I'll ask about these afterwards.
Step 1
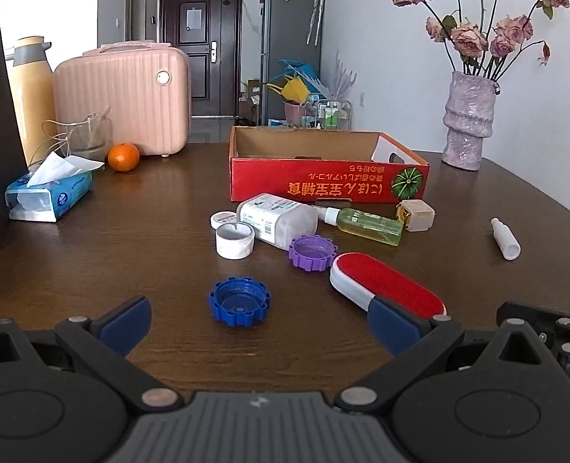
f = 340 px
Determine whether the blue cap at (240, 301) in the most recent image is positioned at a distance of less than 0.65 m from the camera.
Yes.
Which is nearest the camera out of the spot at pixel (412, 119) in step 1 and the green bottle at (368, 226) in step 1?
The green bottle at (368, 226) in step 1.
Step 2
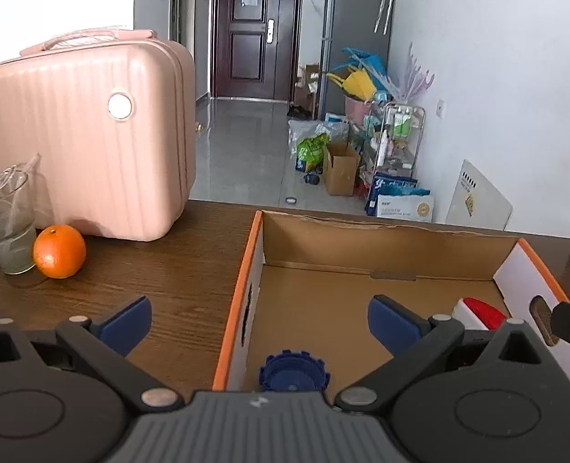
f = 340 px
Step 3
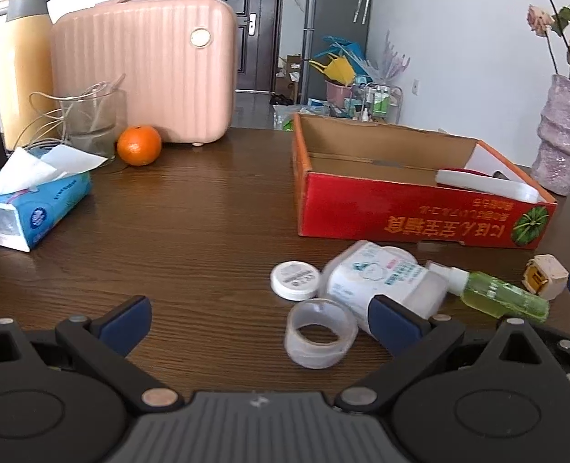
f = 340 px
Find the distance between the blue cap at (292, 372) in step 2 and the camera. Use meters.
About 0.258 m.
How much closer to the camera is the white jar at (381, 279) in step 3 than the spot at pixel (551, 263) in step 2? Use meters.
0.200 m.
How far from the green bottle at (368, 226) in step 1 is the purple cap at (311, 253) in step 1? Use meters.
About 0.095 m.
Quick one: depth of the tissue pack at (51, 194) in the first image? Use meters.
About 0.406 m.
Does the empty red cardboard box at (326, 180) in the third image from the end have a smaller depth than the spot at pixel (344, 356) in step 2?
No.
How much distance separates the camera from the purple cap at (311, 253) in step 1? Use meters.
About 0.388 m.
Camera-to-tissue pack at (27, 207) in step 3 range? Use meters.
About 0.256 m.
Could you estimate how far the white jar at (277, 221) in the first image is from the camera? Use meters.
About 0.393 m.
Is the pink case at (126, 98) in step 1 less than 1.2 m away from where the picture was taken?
Yes.
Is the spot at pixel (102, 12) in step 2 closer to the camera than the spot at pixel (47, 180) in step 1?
No.
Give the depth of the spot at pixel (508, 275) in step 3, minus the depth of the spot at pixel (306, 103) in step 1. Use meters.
-2.133 m.
